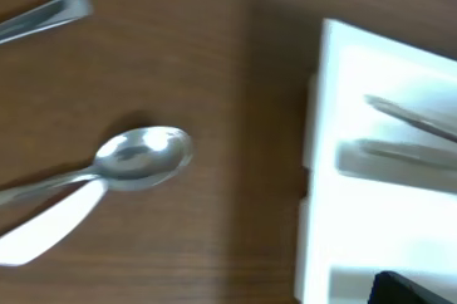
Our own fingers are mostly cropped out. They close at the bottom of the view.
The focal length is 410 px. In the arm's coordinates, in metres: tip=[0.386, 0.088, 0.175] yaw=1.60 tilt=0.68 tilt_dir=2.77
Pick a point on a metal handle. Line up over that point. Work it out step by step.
Metal handle: pixel (68, 8)
Going straight down, the gripper lands at: (92, 244)
Error right in the image ≈ -0.024 m
Error up in the image ≈ 0.162 m
Image right, in the arm's axes = (cos(yaw), sin(yaw)) = (cos(1.60), sin(1.60)) = (-0.029, 1.000)
Image up, in the arm's axes = (-sin(yaw), cos(yaw)) = (-1.000, -0.029)
Move = error right * image right + error up * image up = -0.024 * (-0.029, 1.000) + 0.162 * (-1.000, -0.029) = (-0.161, -0.029) m
Target = tip + move = (0.386, 0.088) + (-0.161, -0.029) = (0.225, 0.059) m
Distance to move = sqrt((-0.161)^2 + (-0.029)^2) = 0.164 m
Lined up already (within 0.02 m)? 0.164 >= 0.02, so no
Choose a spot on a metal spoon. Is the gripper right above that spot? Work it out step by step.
Metal spoon: pixel (146, 155)
Going straight down, the gripper lands at: (92, 244)
Error right in the image ≈ 0.034 m
Error up in the image ≈ 0.061 m
Image right, in the arm's axes = (cos(yaw), sin(yaw)) = (cos(1.60), sin(1.60)) = (-0.029, 1.000)
Image up, in the arm's axes = (-sin(yaw), cos(yaw)) = (-1.000, -0.029)
Move = error right * image right + error up * image up = 0.034 * (-0.029, 1.000) + 0.061 * (-1.000, -0.029) = (-0.062, 0.032) m
Target = tip + move = (0.386, 0.088) + (-0.062, 0.032) = (0.324, 0.120) m
Distance to move = sqrt((-0.062)^2 + 0.032^2) = 0.070 m
Lined up (within 0.02 m)? 0.070 >= 0.02, so no
